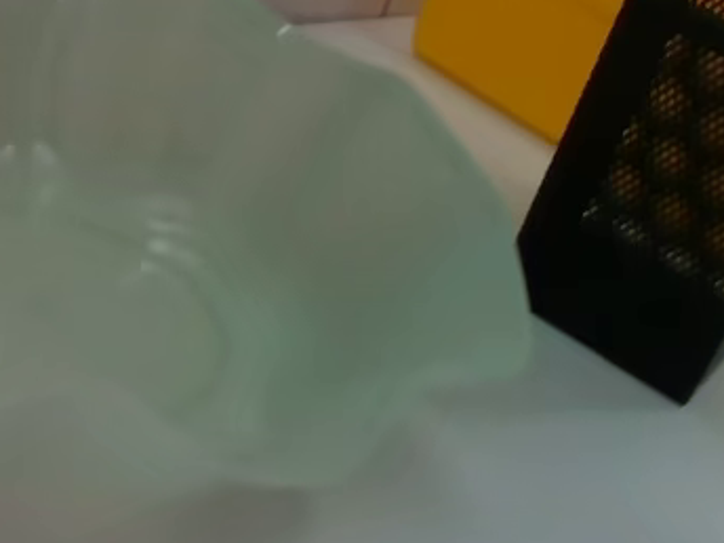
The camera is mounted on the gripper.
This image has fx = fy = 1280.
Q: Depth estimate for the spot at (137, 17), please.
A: From the look of it, the spot at (137, 17) is 36.6 cm from the camera.
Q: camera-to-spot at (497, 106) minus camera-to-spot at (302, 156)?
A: The spot at (497, 106) is more remote from the camera than the spot at (302, 156) by 16.7 cm.
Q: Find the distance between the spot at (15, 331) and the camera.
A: The z-distance from the camera to the spot at (15, 331) is 31.3 cm.
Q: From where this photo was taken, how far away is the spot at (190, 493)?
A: The range from the camera to the spot at (190, 493) is 28.9 cm.
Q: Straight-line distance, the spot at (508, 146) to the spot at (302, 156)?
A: The vector from the spot at (508, 146) to the spot at (302, 156) has a length of 16.3 cm.
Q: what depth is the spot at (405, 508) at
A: Seen from the camera, the spot at (405, 508) lies at a depth of 30.7 cm.
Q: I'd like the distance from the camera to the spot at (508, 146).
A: The spot at (508, 146) lies at roughly 50.5 cm from the camera.
